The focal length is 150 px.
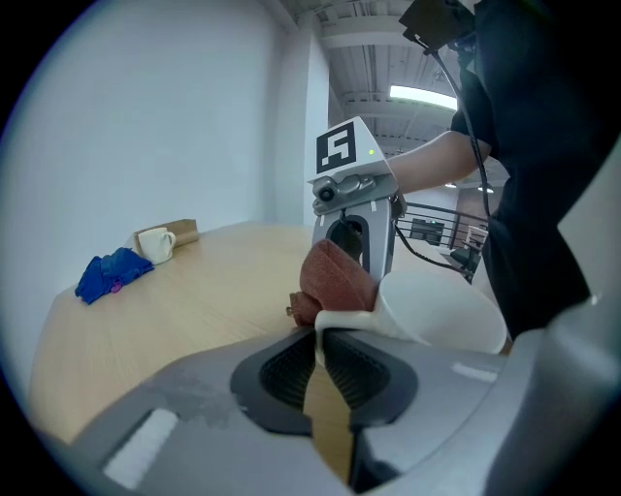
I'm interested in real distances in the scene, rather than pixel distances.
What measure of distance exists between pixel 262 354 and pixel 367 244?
115 millimetres

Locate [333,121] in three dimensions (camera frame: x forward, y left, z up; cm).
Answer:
(193.8, -34.0, 212.6)

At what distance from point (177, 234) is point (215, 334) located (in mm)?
460

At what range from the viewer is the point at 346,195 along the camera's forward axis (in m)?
0.143

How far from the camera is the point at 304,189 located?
967mm

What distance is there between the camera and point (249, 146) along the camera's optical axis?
720 mm

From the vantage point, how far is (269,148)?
2.824 ft

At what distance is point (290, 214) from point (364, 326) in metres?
1.034

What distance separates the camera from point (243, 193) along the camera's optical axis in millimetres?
771

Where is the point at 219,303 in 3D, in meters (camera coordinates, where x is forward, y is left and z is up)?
(0.198, 0.143, -0.083)

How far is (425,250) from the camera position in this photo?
1.548ft

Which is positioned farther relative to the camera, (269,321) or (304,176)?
(304,176)

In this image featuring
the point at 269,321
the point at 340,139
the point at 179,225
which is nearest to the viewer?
the point at 340,139

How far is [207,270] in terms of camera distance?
0.938 ft

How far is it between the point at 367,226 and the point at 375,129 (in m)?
4.540

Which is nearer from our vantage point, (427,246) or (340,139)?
(340,139)

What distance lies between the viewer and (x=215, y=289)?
230 millimetres
